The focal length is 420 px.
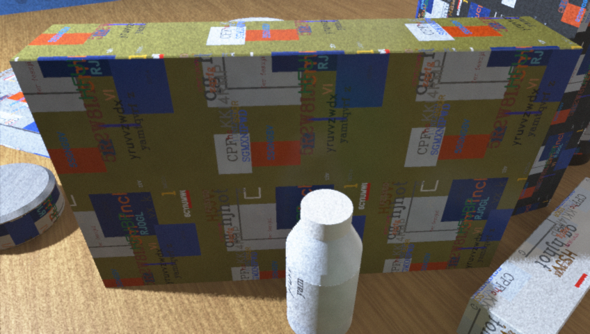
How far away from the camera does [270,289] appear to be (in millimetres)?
318

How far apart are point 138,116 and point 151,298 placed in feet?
0.49

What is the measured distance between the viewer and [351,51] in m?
0.22

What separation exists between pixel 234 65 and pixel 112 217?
136 millimetres

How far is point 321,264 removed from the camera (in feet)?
0.78

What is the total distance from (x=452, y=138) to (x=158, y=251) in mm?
214

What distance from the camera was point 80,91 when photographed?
0.726 ft

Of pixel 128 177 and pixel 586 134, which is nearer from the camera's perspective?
pixel 128 177

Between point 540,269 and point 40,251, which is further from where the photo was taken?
point 40,251

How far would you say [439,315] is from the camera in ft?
0.98

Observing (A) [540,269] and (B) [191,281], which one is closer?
(A) [540,269]

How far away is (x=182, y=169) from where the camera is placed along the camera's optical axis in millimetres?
256

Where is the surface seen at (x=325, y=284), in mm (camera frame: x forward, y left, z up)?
(245, -18, -69)

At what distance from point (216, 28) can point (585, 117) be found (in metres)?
0.29

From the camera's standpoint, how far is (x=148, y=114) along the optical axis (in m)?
0.23

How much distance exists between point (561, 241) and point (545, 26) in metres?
0.15

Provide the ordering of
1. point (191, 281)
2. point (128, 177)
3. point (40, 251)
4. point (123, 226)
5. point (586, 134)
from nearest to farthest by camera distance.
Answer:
1. point (128, 177)
2. point (123, 226)
3. point (191, 281)
4. point (40, 251)
5. point (586, 134)

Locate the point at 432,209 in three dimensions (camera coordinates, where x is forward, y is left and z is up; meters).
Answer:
(0.292, -0.096, -0.029)

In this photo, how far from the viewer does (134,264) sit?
0.997 feet

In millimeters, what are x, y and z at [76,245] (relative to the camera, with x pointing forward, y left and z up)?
(353, 185, -66)

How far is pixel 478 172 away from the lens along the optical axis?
0.902ft

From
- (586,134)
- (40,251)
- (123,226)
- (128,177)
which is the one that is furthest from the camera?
(586,134)

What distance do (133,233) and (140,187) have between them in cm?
4.2
